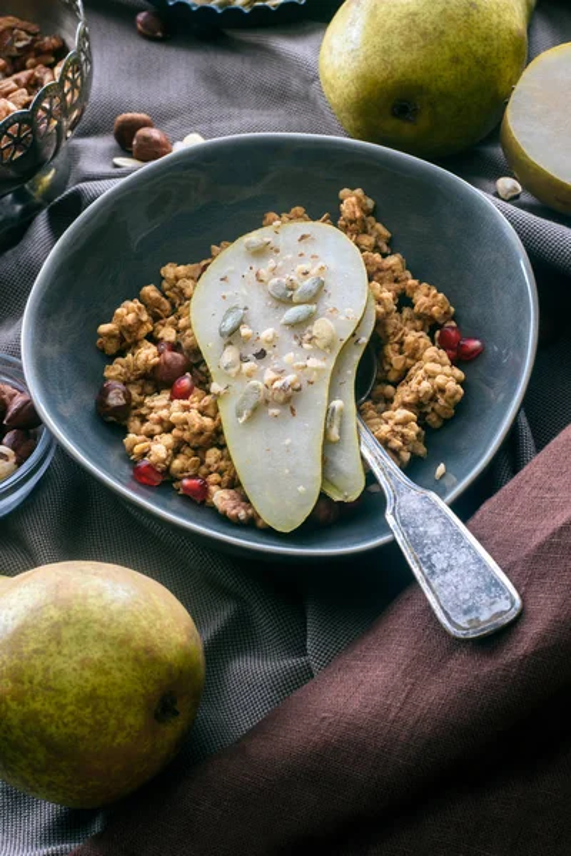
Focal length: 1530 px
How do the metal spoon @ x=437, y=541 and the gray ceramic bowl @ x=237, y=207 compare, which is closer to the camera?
The metal spoon.
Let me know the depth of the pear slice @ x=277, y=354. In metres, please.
0.551 m.
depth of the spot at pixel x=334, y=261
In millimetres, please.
569 mm.
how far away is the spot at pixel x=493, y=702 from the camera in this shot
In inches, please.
18.2 in.
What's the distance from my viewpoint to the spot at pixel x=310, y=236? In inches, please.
22.7 in.
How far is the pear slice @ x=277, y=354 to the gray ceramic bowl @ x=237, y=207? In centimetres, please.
8.7 cm.
